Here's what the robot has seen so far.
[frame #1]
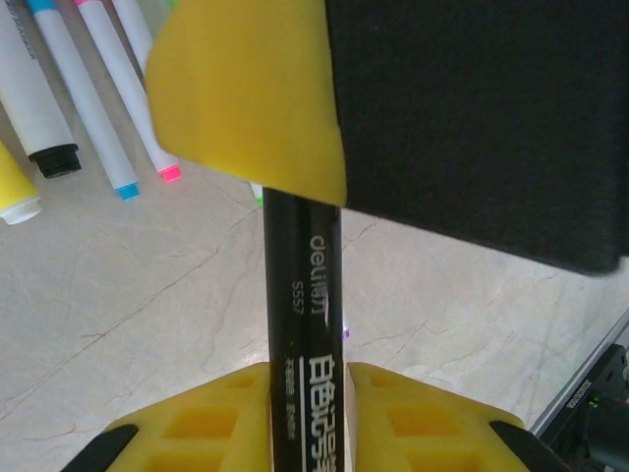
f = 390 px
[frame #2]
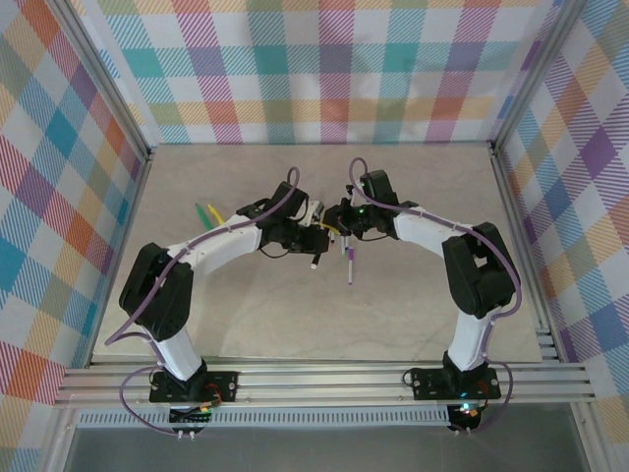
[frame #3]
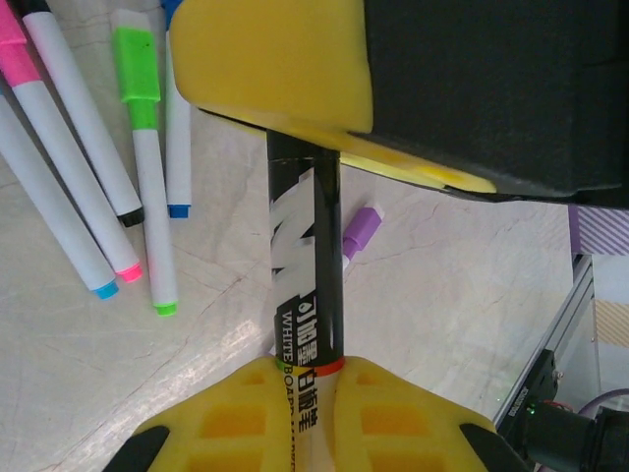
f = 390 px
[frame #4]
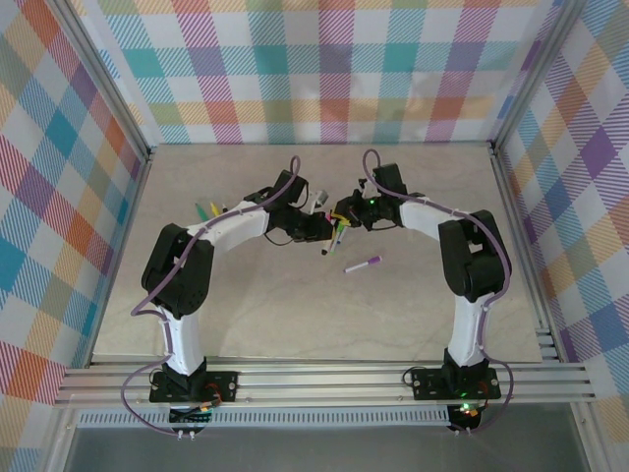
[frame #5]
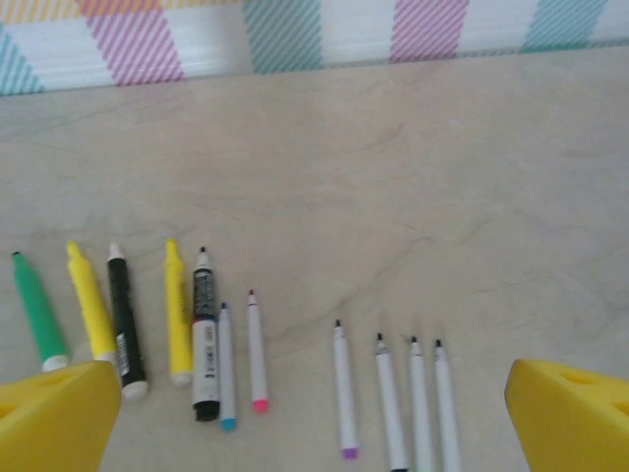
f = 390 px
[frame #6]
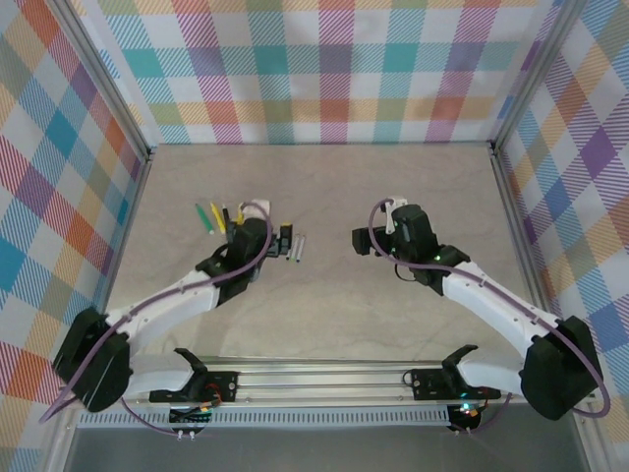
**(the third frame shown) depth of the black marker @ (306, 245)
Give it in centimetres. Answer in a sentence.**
The camera's distance to the black marker @ (306, 245) comes out to 7.9 centimetres.

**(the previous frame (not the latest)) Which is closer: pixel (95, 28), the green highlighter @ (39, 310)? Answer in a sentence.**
Looking at pixel (95, 28) and the green highlighter @ (39, 310), what sits nearer the lens is the green highlighter @ (39, 310).

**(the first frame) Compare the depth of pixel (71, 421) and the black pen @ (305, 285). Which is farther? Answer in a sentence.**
Between the black pen @ (305, 285) and pixel (71, 421), the one that lies farther from the camera is pixel (71, 421).

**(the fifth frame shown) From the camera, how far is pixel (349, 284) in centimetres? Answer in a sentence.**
The camera depth at pixel (349, 284) is 29.8 centimetres.

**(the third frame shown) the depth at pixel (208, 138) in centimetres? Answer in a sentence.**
The camera depth at pixel (208, 138) is 16.9 centimetres.

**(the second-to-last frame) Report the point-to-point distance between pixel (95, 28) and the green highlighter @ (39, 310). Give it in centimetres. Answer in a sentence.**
The Euclidean distance from pixel (95, 28) to the green highlighter @ (39, 310) measures 33.0 centimetres.

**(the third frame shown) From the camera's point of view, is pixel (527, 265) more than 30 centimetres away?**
yes

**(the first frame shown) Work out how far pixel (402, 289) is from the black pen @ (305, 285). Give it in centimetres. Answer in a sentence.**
The segment joining pixel (402, 289) and the black pen @ (305, 285) has a length of 18.3 centimetres.

